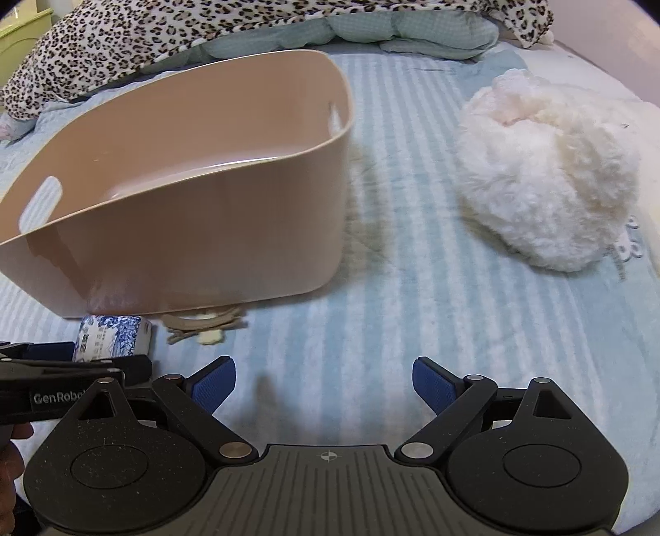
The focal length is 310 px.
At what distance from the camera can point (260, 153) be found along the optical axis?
293 millimetres

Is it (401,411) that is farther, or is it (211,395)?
(401,411)

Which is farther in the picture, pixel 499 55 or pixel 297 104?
pixel 499 55

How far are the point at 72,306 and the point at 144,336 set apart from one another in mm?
75

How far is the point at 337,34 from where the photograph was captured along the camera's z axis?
539 millimetres

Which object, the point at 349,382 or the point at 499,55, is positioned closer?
the point at 349,382

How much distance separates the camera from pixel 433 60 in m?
0.512

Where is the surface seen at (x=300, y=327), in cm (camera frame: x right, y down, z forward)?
(-1.9, 2.5, 20.1)

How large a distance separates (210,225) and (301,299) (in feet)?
0.313

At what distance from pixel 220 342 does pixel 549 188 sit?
0.256 m

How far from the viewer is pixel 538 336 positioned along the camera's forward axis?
18.8 cm

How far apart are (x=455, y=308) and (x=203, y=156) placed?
0.284 meters

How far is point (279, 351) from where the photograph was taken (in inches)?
7.60

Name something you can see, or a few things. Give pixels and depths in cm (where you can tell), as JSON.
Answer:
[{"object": "leopard-print blanket", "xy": [164, 37]}, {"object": "fluffy white plush", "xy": [548, 181], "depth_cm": 17.0}, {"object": "pale green quilt", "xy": [371, 32], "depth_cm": 50.7}]

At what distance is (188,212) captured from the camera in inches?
4.74

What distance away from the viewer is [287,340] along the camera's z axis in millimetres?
197

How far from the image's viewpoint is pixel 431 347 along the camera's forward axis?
0.620ft

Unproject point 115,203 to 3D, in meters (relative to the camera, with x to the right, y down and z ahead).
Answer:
(-0.091, -0.037, 0.104)
